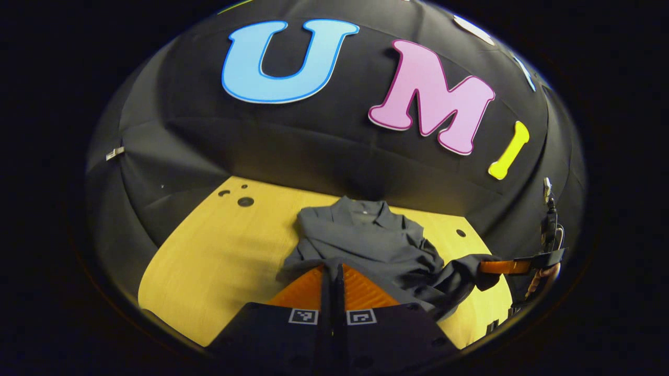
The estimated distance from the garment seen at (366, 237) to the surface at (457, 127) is 42.4 cm.
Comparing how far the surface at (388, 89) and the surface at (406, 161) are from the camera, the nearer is the surface at (388, 89).
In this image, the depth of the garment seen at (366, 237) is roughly 36.5 cm.
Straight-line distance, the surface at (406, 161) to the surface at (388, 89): 23.4 cm.
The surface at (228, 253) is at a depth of 30.5 cm.
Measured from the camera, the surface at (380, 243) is 36.2 cm away.
